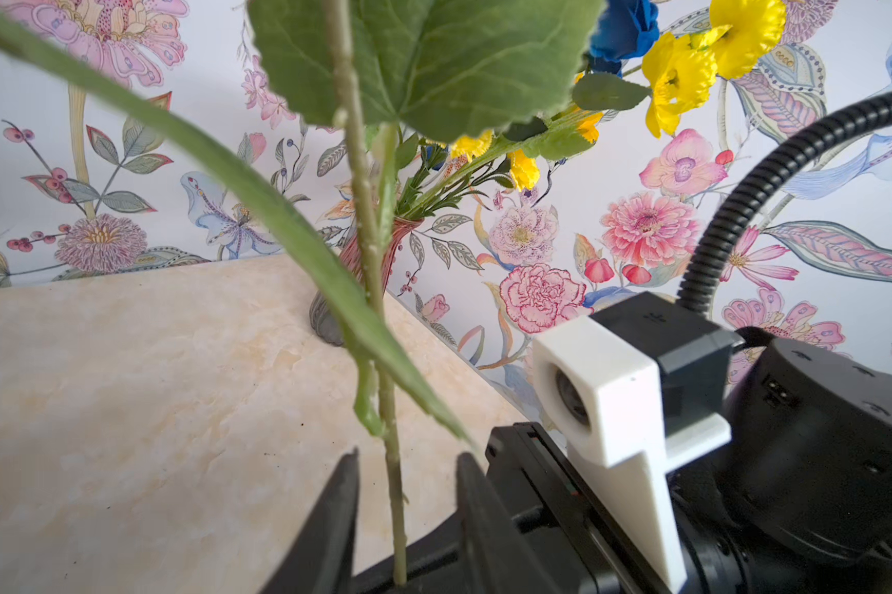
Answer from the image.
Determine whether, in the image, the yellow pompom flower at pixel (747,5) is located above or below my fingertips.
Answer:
above
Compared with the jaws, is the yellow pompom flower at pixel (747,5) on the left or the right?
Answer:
right
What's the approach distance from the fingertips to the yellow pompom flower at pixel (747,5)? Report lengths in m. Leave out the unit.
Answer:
0.274
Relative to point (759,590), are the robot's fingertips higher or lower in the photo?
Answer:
higher
